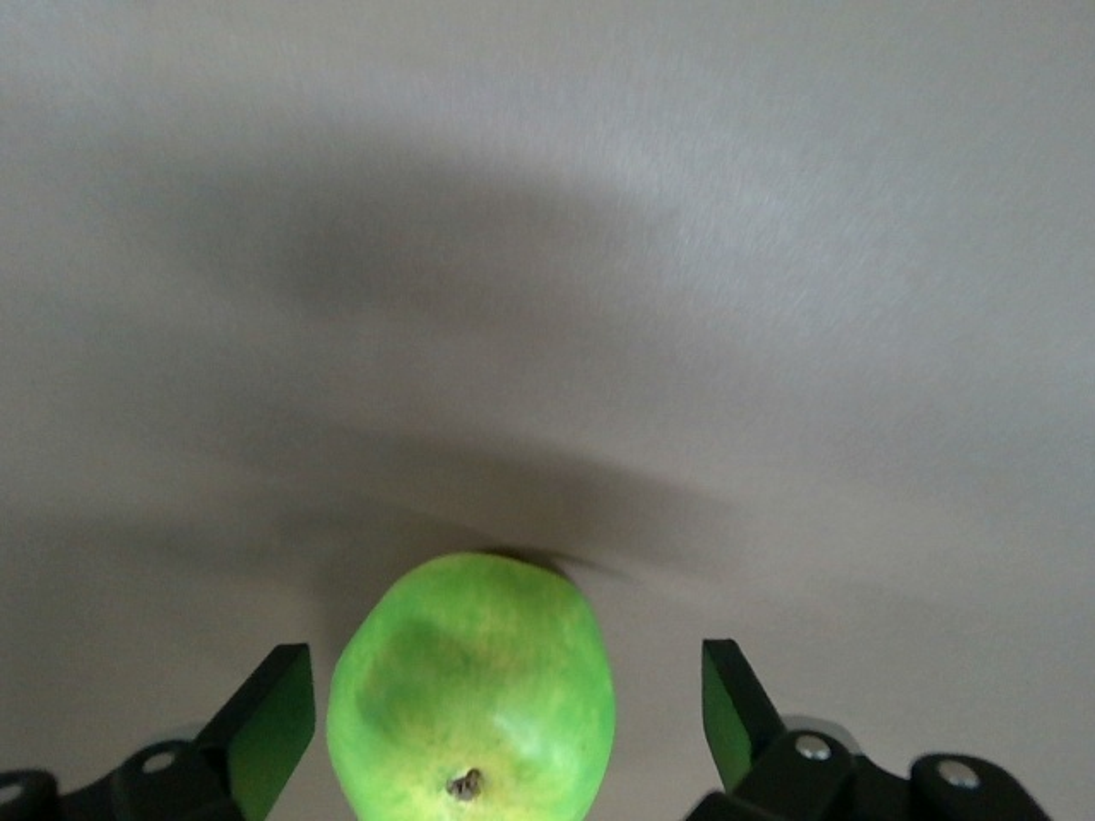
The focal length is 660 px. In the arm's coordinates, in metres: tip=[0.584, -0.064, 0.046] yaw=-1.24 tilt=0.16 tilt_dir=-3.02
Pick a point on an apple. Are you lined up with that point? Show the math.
Apple: pixel (471, 693)
Spot straight below the gripper: (507, 654)
Gap right in the picture ≈ -0.008 m
Gap up in the picture ≈ -0.002 m
Picture right, in the arm's axes = (cos(yaw), sin(yaw)) = (cos(-1.24), sin(-1.24)) = (0.325, -0.946)
Picture up, in the arm's axes = (-sin(yaw), cos(yaw)) = (0.946, 0.325)
Move = gap right × picture right + gap up × picture up = -0.008 × (0.325, -0.946) + (-0.002) × (0.946, 0.325) = (-0.004, 0.007) m
New position = tip + move = (0.584, -0.064) + (-0.004, 0.007) = (0.580, -0.057) m
Length of the move = √((-0.004)² + 0.007²) = 0.008 m
Lined up (within 0.02 m)? 0.008 < 0.02, so yes
